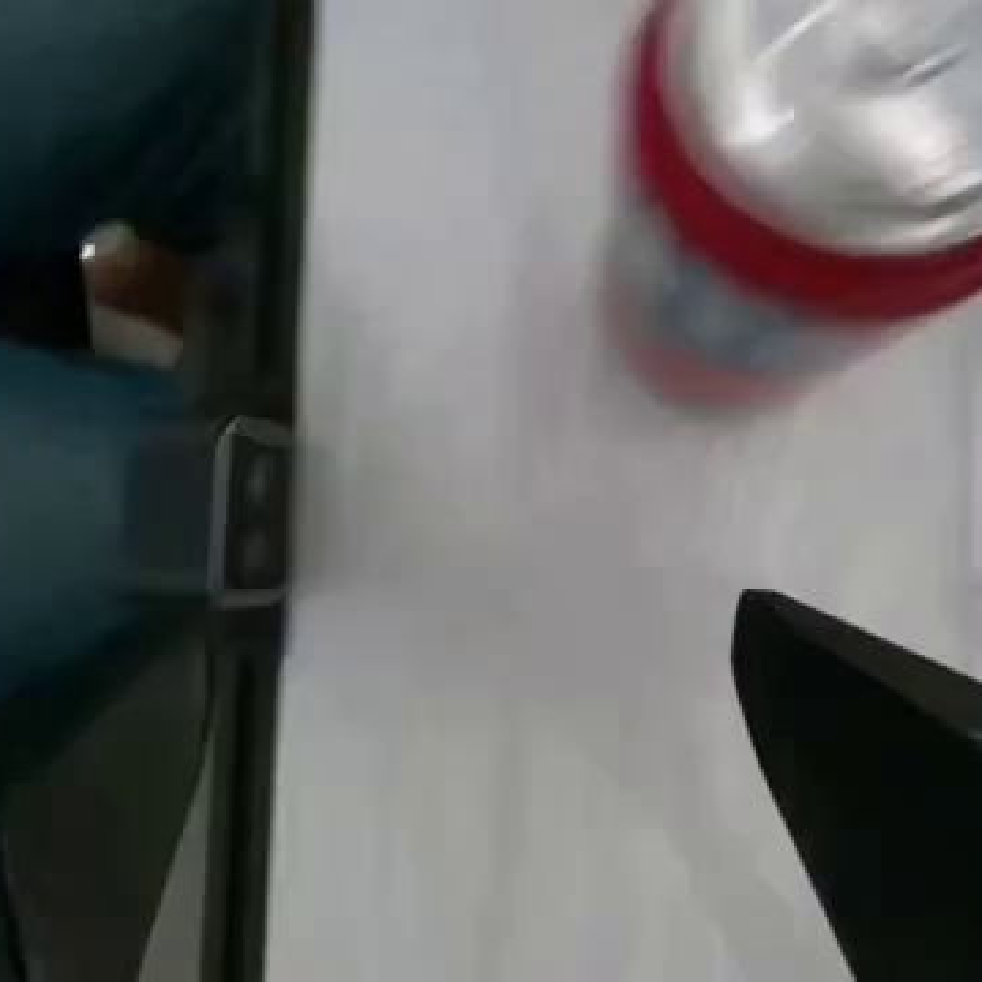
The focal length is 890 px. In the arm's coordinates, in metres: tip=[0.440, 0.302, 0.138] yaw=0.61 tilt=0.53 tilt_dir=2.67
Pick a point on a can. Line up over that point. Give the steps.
Can: at (838, 189)
Spot straight below the gripper: (569, 610)
Offset right in the picture ≈ 0.044 m
Offset up in the picture ≈ 0.057 m
Picture right, in the arm's axes = (cos(yaw), sin(yaw)) = (cos(0.61), sin(0.61)) = (0.820, 0.573)
Picture up, in the arm's axes = (-sin(yaw), cos(yaw)) = (-0.573, 0.820)
Move = offset right × picture right + offset up × picture up = 0.044 × (0.820, 0.573) + 0.057 × (-0.573, 0.820) = (0.003, 0.072) m
New position = tip + move = (0.440, 0.302) + (0.003, 0.072) = (0.443, 0.374) m
Distance to move = √(0.003² + 0.072²) = 0.072 m
Lined up before moving (within 0.02 m)? 0.072 ≥ 0.02, so no
